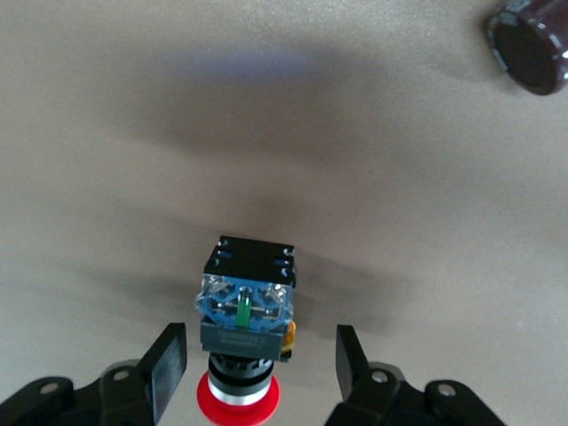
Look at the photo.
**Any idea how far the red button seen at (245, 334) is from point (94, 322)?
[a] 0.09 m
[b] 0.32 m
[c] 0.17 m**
[a] 0.09 m

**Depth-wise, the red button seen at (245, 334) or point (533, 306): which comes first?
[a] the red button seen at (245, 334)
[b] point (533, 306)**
[a] the red button seen at (245, 334)

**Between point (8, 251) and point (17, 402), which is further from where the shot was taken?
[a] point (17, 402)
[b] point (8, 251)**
[b] point (8, 251)

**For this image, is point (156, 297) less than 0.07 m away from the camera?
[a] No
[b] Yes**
[a] No

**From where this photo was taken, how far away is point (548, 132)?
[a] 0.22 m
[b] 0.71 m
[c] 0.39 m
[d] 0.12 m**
[d] 0.12 m

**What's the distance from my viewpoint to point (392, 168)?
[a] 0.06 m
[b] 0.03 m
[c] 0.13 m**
[c] 0.13 m

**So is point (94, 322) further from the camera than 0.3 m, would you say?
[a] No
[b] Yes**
[a] No

